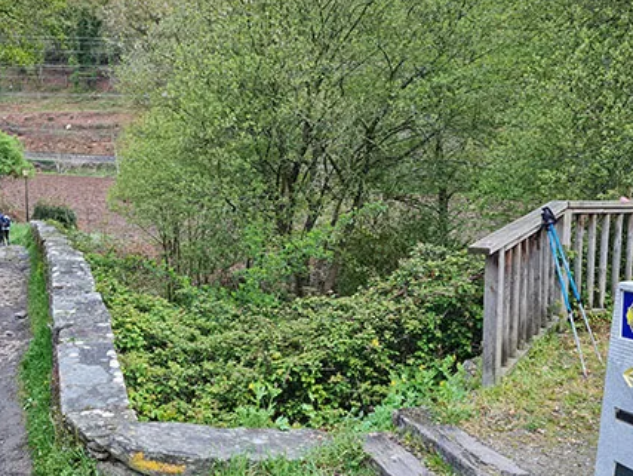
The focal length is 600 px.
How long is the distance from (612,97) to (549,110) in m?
0.88

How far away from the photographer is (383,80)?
1147 centimetres

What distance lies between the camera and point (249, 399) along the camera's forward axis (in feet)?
17.6

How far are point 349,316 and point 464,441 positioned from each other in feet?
8.60

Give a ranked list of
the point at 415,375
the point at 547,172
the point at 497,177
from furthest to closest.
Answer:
the point at 497,177
the point at 547,172
the point at 415,375

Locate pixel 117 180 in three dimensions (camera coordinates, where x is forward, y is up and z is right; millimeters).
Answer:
(15438, 1517, -5221)

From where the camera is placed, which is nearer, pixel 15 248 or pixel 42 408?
pixel 42 408

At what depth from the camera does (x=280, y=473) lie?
3.73 meters

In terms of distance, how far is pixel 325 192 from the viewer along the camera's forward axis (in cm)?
1211

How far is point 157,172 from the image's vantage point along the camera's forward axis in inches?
483

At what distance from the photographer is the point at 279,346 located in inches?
246

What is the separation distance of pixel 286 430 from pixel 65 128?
57504mm

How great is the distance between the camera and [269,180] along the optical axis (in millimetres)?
11521

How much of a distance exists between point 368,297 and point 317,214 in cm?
507

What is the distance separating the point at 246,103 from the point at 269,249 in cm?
259

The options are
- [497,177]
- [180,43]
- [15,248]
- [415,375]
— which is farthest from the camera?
[15,248]

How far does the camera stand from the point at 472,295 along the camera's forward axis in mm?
6193

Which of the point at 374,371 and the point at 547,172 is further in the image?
the point at 547,172

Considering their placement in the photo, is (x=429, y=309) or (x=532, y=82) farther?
(x=532, y=82)

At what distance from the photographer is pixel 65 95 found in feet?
219

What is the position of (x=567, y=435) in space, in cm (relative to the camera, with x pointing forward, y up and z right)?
(416, -132, 166)

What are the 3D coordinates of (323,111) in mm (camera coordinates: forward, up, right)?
(10845, 2245, 113)

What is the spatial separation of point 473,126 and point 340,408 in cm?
822
